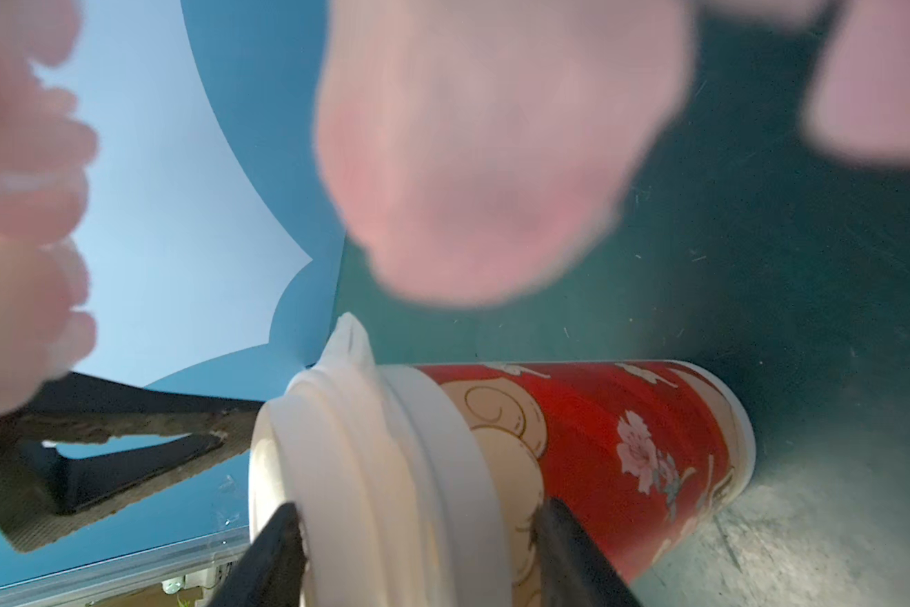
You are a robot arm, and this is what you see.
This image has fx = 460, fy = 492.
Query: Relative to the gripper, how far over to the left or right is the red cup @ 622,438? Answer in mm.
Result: 58 mm to the right or so.
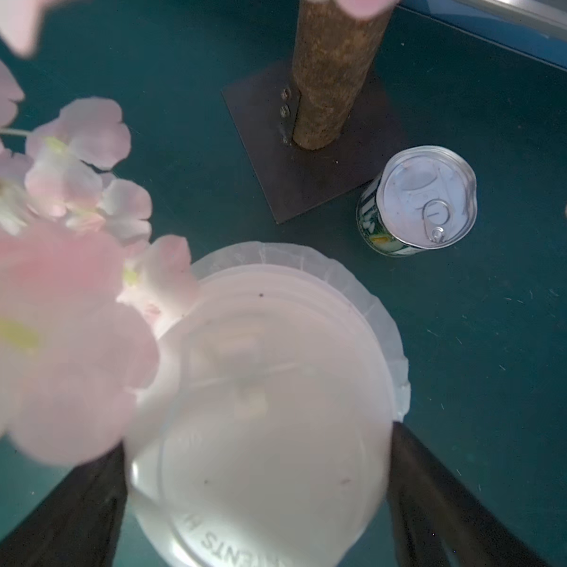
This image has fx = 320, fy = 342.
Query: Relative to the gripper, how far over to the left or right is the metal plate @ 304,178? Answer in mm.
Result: 53 mm to the right or so.
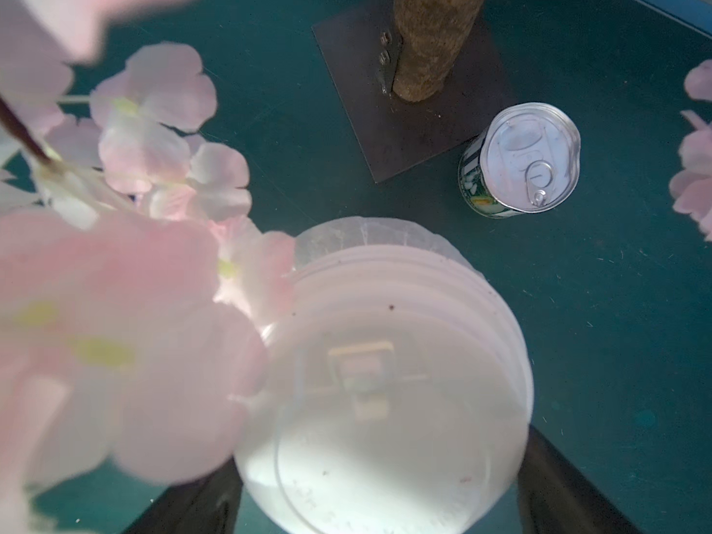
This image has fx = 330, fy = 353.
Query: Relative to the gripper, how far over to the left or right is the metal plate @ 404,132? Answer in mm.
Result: 30 mm to the right or so.
